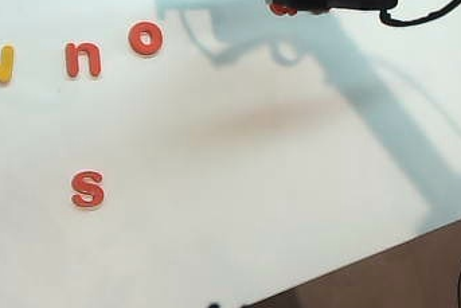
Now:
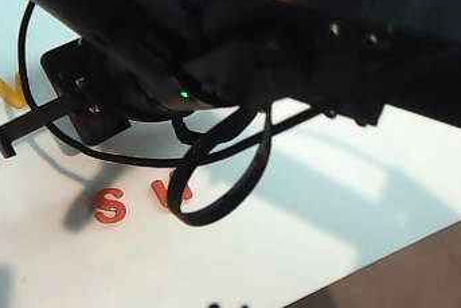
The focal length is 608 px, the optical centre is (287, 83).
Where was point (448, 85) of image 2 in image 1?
moved
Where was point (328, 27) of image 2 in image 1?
moved
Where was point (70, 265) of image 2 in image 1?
[44, 247]
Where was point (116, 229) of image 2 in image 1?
[93, 213]
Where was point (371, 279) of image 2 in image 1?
[337, 282]
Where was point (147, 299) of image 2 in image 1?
[119, 287]
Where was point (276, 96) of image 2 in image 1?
moved
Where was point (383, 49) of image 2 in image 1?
moved
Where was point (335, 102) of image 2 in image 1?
moved
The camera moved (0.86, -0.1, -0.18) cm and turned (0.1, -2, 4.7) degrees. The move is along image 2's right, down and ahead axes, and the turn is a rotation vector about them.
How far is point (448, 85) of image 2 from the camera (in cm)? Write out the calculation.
In image 1: it moved, so can't triangulate
Estimated depth ≈ 19.9 cm
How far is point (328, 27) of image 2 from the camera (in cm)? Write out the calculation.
In image 1: it moved, so can't triangulate
Estimated depth ≈ 19.6 cm
